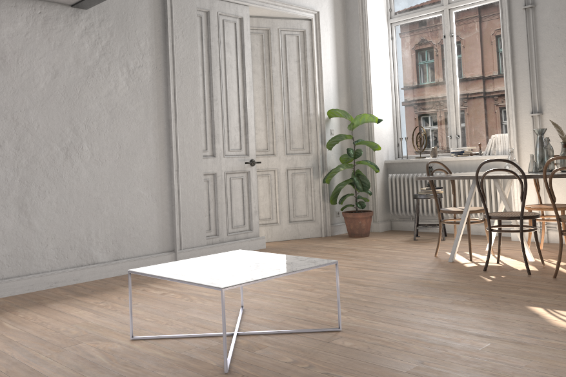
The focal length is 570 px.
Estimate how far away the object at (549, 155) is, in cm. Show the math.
Edges: (546, 137), (551, 171)
Actual size: about 30.2 cm
Size in pixels = sqrt((551 - 546)^2 + (171 - 137)^2) = 34 px
Depth = focal length * actual size / size in pixels = 570 * 30.2 / 34 = 506.3 cm
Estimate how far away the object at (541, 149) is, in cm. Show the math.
Edges: (540, 128), (540, 171)
Actual size: about 39.0 cm
Size in pixels = 171 - 128 = 43 px
Depth = focal length * actual size / size in pixels = 570 * 39.0 / 43 = 517.0 cm
